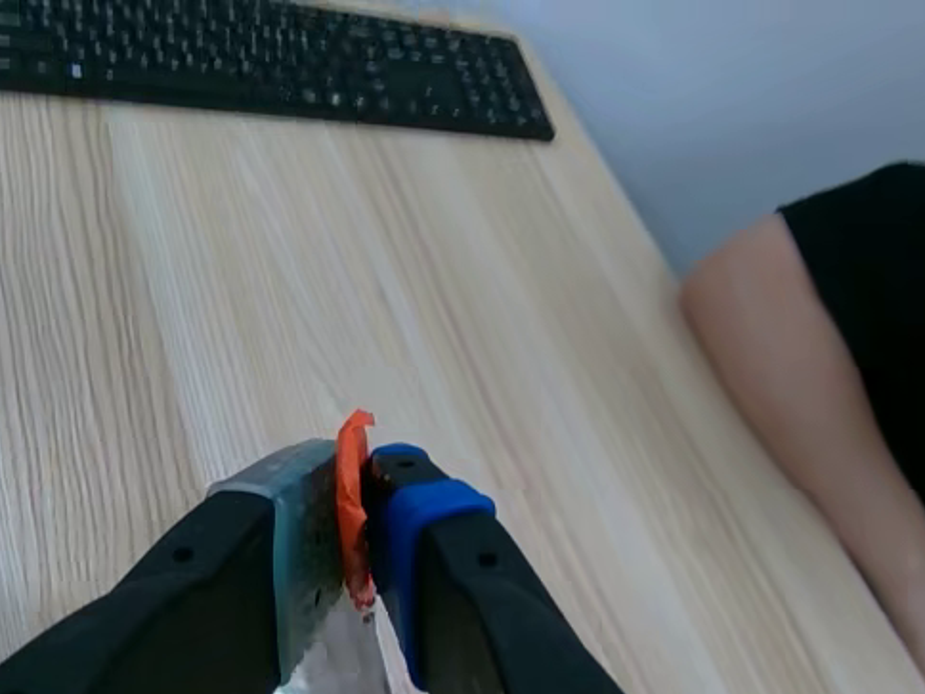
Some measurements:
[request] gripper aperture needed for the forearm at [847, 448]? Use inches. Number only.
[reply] 3
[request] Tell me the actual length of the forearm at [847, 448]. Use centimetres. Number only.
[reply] 29
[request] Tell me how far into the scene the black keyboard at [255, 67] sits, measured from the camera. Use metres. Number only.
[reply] 0.52
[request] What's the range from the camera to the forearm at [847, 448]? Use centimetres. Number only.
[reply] 49
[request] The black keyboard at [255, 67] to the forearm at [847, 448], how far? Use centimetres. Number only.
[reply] 48
